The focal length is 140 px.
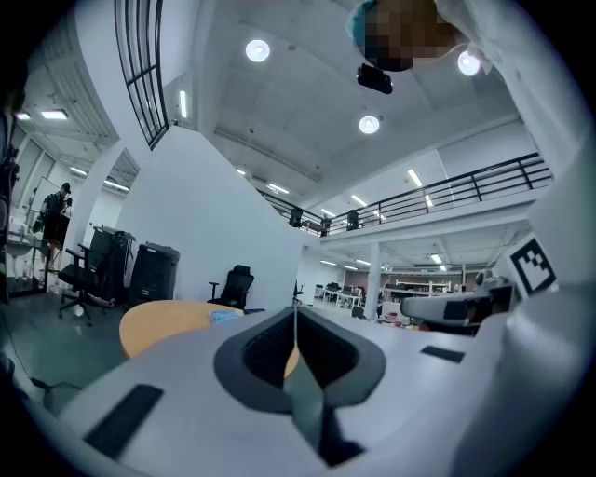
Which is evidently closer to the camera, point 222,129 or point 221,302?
point 221,302

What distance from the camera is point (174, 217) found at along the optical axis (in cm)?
197.2

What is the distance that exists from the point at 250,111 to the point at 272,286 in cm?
554.9

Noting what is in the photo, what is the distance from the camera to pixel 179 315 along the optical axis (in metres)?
0.638

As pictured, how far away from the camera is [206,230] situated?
2.258 metres

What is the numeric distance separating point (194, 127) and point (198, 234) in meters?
3.688

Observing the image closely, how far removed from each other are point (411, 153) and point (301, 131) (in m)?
3.658

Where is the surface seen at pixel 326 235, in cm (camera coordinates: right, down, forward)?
(115.7, -12.3, 571.1)

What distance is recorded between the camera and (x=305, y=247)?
5.877m

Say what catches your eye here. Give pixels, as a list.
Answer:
- table (157, 320)

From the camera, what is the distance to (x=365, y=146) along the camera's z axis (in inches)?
167.21

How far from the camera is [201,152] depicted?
230.2 cm

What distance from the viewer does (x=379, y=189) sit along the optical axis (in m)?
5.671

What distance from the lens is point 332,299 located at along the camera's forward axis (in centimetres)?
705.2

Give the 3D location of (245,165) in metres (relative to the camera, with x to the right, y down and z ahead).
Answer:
(-2.605, -3.596, 6.238)

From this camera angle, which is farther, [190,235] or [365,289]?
[365,289]

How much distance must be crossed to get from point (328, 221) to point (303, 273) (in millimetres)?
2426

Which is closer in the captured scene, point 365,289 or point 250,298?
point 250,298
